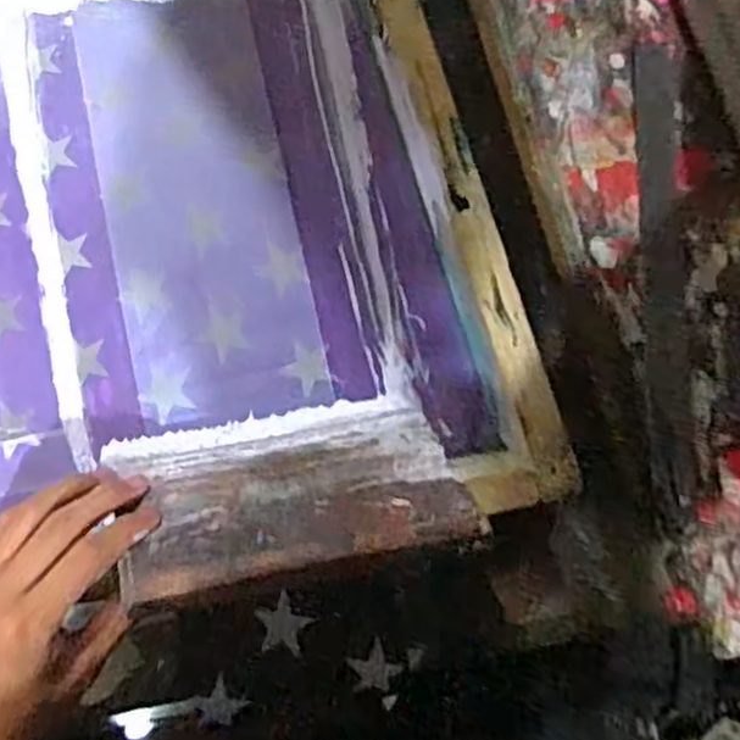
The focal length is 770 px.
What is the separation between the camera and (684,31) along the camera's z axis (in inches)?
22.42

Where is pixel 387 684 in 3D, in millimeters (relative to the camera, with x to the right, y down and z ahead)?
(0, 166, 492)

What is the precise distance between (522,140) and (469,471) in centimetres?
23.0

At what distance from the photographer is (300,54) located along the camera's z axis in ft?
1.654

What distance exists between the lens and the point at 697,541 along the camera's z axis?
0.544m

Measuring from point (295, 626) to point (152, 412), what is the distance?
14.3 cm

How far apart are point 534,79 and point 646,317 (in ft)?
0.562

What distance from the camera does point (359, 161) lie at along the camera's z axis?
511mm

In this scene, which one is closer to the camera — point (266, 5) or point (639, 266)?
point (266, 5)

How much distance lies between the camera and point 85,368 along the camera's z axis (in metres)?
0.461

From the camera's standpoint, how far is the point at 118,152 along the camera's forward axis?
0.472 metres

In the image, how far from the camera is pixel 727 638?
538 millimetres

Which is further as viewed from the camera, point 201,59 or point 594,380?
point 594,380

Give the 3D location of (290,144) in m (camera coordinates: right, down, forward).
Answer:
(-0.052, -0.151, 0.497)

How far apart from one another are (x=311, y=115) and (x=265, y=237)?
0.090 m

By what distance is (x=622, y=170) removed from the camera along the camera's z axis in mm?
556

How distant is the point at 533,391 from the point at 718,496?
135 mm

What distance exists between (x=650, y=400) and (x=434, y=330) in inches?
5.30

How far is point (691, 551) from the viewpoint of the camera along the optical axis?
0.543m

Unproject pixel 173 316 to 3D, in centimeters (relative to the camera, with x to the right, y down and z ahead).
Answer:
(-12.5, -3.5, 47.9)

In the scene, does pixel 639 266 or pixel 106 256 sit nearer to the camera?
pixel 106 256
